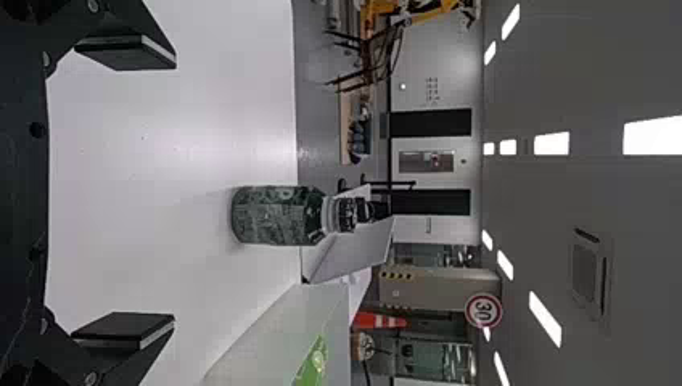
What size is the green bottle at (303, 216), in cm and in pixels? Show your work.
True size ~ 13.3 cm
Endpoints: (232, 216), (356, 216)
Size in the image = 356 - 232 = 124 px
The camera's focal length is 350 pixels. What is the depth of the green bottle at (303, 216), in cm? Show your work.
Distance from the camera = focal length * true size / size in the image = 350 * 13.3 / 124 = 37.5 cm
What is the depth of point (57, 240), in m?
0.197
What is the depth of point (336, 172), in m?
4.545
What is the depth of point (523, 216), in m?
5.666
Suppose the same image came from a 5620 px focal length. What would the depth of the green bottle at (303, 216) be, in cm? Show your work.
Distance from the camera = focal length * true size / size in the image = 5620 * 13.3 / 124 = 602.8 cm
